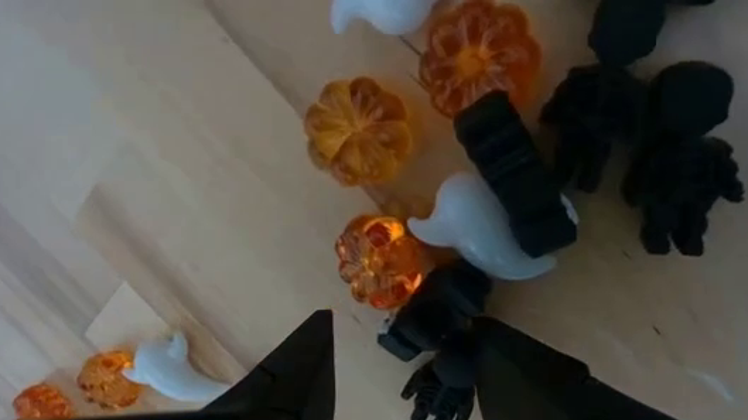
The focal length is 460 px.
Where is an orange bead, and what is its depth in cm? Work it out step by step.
Location: (484, 51)
Opposite edges: (421, 63), (539, 49)
Apparent size = sqrt((539 - 421)^2 + (63 - 49)^2) = 119 px
Physical size ≈ 2.2 cm
Distance from the camera = focal length * physical size / apparent size = 460 * 2.2 / 119 = 8.5 cm
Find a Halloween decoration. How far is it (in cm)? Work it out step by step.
Location: (382, 259)
Opposite edges: (348, 225), (409, 296)
Apparent size = sqrt((409 - 348)^2 + (296 - 225)^2) = 94 px
Physical size ≈ 2.2 cm
Distance from the camera = focal length * physical size / apparent size = 460 * 2.2 / 94 = 10.8 cm
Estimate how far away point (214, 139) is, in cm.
12.2
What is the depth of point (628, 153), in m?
0.091
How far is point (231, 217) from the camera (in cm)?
13.1
